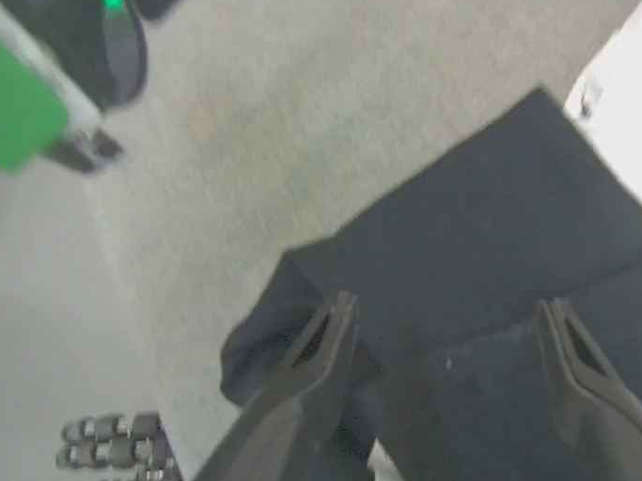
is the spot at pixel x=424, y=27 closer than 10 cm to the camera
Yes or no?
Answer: no
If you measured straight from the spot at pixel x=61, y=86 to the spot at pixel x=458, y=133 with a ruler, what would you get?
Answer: roughly 12.6 cm
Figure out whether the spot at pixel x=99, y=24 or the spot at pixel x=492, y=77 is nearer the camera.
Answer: the spot at pixel x=99, y=24
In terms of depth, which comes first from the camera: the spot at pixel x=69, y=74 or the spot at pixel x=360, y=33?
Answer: the spot at pixel x=69, y=74
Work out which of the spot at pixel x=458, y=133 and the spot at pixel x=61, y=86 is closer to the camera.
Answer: the spot at pixel x=61, y=86
